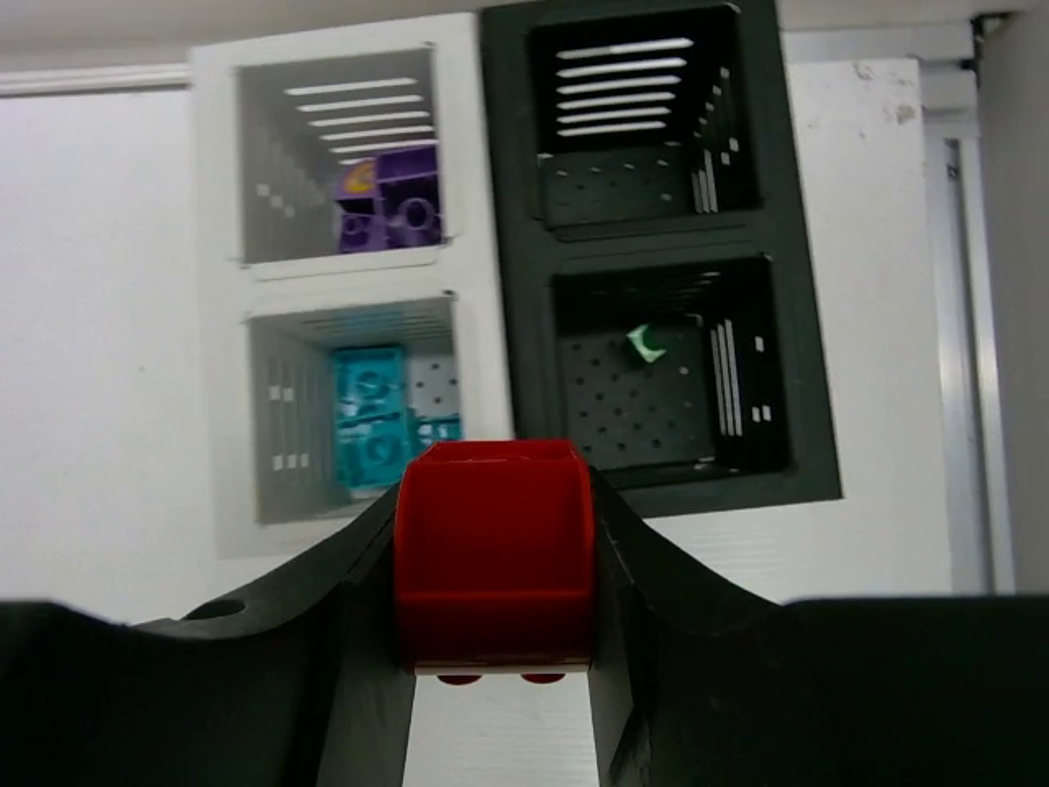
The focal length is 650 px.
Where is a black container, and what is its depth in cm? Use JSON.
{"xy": [661, 294], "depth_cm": 26.5}
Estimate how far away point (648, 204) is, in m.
0.331
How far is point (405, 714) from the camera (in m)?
0.110
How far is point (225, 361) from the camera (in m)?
0.228
